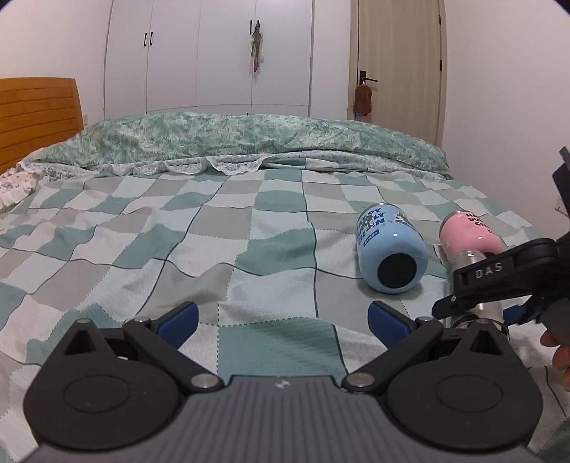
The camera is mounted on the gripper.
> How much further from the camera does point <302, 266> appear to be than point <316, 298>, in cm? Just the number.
4.8
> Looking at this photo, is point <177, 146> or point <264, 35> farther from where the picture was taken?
point <264, 35>
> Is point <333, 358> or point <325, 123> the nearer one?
point <333, 358>
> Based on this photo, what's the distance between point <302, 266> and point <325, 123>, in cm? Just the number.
73.0
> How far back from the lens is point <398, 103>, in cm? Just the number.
183.3
